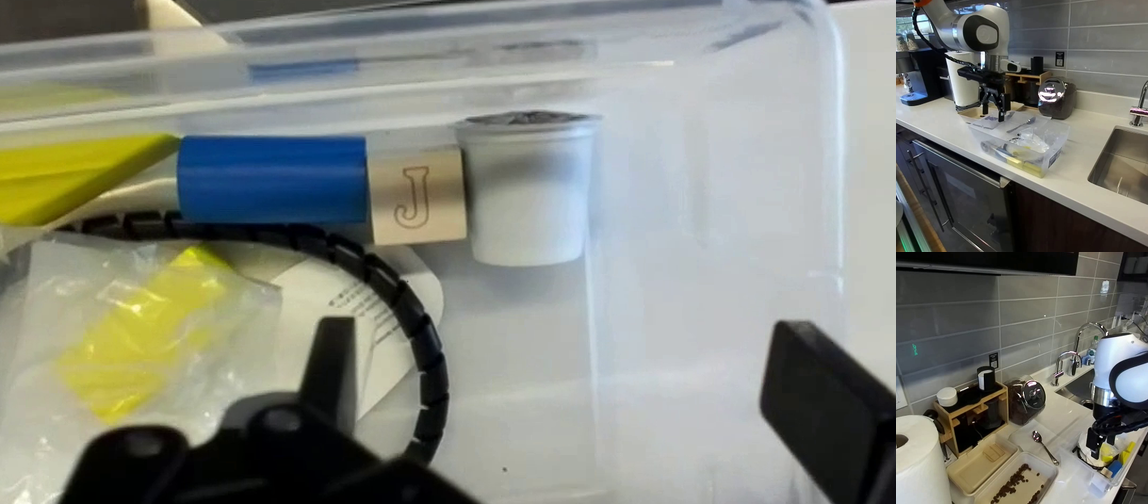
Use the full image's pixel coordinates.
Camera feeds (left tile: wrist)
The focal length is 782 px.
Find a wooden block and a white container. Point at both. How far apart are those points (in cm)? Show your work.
Wooden block: pixel (417, 197), depth: about 26.2 cm
White container: pixel (530, 197), depth: about 27.0 cm
Gap in the image plane: about 3.9 cm
Depth gap = 27.0 - 26.2 = 0.8 cm
Straight-line distance = sqrt(gap in the image plane^2 + depth gap^2) = sqrt(3.9^2 + 0.8^2) = 4.0 cm
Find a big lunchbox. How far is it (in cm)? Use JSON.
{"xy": [717, 159], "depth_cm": 29.2}
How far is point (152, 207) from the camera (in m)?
0.278
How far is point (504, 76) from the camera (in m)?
0.280
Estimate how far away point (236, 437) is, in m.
0.116
